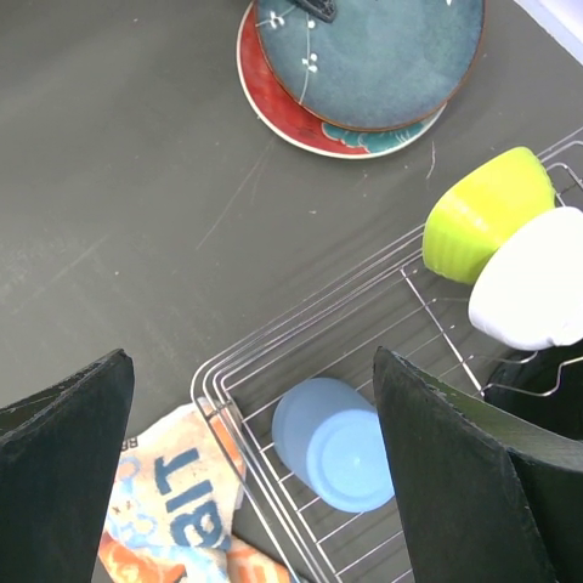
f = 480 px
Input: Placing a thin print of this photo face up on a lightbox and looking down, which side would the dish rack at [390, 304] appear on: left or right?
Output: right
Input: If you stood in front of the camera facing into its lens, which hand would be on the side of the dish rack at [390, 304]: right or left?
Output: left
